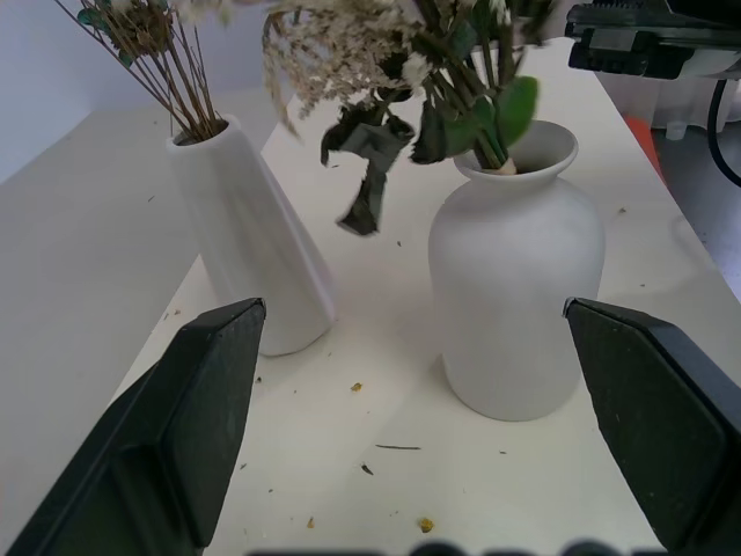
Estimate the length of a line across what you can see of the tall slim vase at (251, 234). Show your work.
Physical size ≈ 5.9 cm
Endpoints: (205, 262), (294, 209)
Size in the image = √((294 − 205)² + (262 − 209)²) = 104 px
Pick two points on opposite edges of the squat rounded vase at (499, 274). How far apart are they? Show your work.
Physical size ≈ 7.1 cm
Endpoints: (432, 282), (603, 262)
Size in the image = √((603 − 432)² + (282 − 262)²) = 172 px
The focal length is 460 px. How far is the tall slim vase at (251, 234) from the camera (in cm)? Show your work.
Depth = focal length × physical size ÷ size in the image = 460 × 5.9 ÷ 104 = 26.1 cm
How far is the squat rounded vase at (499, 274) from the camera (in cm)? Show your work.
Depth = focal length × physical size ÷ size in the image = 460 × 7.1 ÷ 172 = 19.0 cm
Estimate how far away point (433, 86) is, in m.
0.148
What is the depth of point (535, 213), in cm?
17.2
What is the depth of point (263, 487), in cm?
23.1
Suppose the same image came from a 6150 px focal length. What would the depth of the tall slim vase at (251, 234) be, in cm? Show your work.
Depth = focal length × physical size ÷ size in the image = 6150 × 5.9 ÷ 104 = 348.9 cm
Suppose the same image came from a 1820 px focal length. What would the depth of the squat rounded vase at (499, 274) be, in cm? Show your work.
Depth = focal length × physical size ÷ size in the image = 1820 × 7.1 ÷ 172 = 75.1 cm
